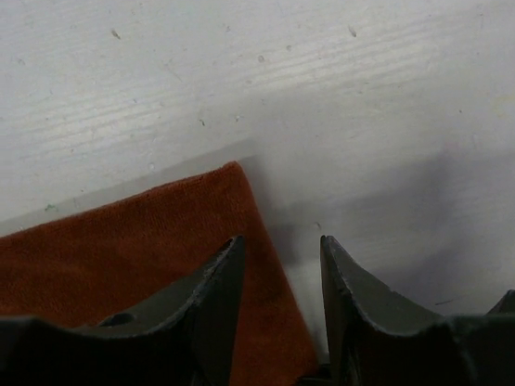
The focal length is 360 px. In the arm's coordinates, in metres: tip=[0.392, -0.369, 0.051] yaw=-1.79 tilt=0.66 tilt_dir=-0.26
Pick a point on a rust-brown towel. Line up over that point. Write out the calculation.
Rust-brown towel: pixel (72, 271)
Going straight down, the gripper lands at: (283, 218)
Gap right in the image ≈ -0.100 m
Gap up in the image ≈ -0.022 m
Image right, in the arm's axes = (cos(yaw), sin(yaw)) = (cos(-1.79), sin(-1.79)) = (-0.217, -0.976)
Image up, in the arm's axes = (-sin(yaw), cos(yaw)) = (0.976, -0.217)
Move = gap right · image right + gap up · image up = -0.100 · (-0.217, -0.976) + (-0.022) · (0.976, -0.217) = (0.000, 0.102) m
New position = tip + move = (0.392, -0.369) + (0.000, 0.102) = (0.392, -0.267) m
Distance to move = √(0.000² + 0.102²) = 0.102 m
Lined up to begin with (within 0.02 m)? 0.102 ≥ 0.02, so no
